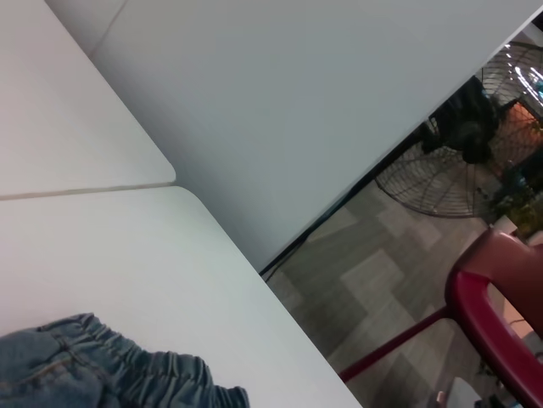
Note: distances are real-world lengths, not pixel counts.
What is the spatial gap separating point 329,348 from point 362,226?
48.27 inches

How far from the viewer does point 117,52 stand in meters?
0.698

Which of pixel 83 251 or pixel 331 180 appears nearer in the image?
pixel 83 251

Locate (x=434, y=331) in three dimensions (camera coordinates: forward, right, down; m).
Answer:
(2.703, 0.878, 0.643)

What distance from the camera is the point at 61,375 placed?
28.6 centimetres

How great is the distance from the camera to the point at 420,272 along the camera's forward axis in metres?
3.107

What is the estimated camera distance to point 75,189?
1.592 feet

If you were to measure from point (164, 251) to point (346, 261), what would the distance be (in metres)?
2.067

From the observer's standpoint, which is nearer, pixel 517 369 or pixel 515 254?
pixel 517 369

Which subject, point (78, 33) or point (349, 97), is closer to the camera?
point (349, 97)

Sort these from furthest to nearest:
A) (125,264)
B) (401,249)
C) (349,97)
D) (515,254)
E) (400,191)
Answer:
(400,191), (401,249), (515,254), (349,97), (125,264)

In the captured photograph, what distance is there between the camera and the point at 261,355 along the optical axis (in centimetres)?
49.9

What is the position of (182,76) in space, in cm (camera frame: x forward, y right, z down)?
(65.6, -10.4, -16.7)

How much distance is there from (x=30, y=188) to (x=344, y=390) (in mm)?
369

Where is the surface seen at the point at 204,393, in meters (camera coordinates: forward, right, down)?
(0.318, -0.037, 0.114)

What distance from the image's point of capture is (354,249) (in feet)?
8.764

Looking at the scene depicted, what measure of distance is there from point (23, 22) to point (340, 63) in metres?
0.389

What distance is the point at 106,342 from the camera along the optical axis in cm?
32.2

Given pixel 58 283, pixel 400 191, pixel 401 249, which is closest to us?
pixel 58 283

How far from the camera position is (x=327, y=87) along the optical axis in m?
0.572

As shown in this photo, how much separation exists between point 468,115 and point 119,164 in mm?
907

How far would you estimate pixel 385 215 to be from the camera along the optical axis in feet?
11.249

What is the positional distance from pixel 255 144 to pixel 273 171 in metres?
0.039
